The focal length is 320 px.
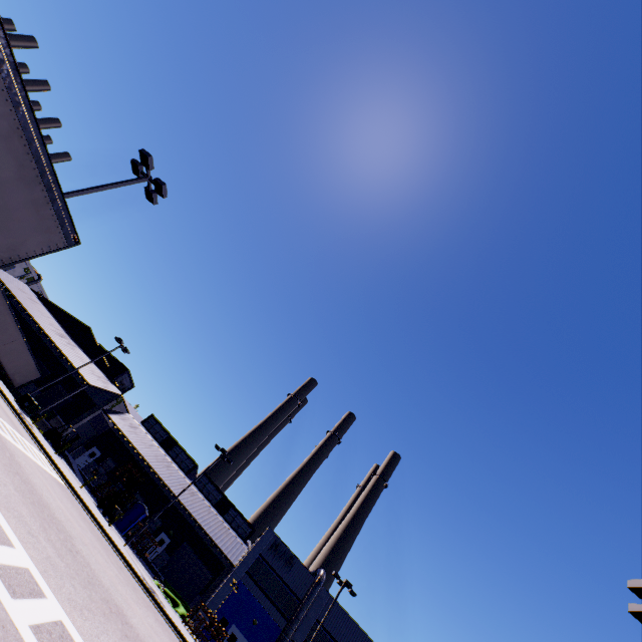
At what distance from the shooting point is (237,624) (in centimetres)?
2989

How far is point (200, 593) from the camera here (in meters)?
35.9

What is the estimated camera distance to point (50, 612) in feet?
22.4

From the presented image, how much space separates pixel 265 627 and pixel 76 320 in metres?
44.2

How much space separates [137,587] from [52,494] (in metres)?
8.62

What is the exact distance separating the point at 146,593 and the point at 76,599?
15905 mm

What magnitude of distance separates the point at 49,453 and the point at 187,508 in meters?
16.8

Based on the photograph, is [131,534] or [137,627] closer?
[137,627]

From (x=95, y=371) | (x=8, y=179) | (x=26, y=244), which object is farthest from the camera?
(x=95, y=371)

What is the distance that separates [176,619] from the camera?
22188mm

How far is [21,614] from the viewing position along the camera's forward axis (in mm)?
5754

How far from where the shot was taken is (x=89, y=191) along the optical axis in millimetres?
13492

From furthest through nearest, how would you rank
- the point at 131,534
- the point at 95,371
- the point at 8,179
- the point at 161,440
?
the point at 161,440
the point at 95,371
the point at 131,534
the point at 8,179

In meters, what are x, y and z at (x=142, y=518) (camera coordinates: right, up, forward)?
(-19.59, -21.68, 35.31)

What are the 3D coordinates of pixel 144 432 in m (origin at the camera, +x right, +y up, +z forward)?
(-24.22, -15.39, 44.16)

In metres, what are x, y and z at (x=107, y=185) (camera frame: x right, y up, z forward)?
(-9.28, 5.91, 13.97)

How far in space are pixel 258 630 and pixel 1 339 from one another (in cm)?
3833

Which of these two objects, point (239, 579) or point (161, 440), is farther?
point (161, 440)

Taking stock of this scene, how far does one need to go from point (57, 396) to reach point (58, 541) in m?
36.3

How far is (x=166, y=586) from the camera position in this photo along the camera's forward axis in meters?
31.1

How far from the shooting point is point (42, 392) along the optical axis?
3875cm

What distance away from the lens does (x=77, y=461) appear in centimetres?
4047
